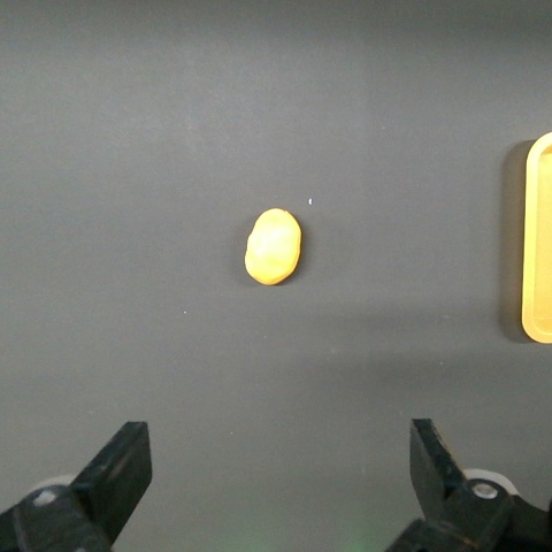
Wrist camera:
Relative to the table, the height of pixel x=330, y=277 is 0.0 centimeters.
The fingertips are 42.0 centimeters off the table.
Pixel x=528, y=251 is 2.4 centimeters above the table.
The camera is 57.1 centimeters above the table.
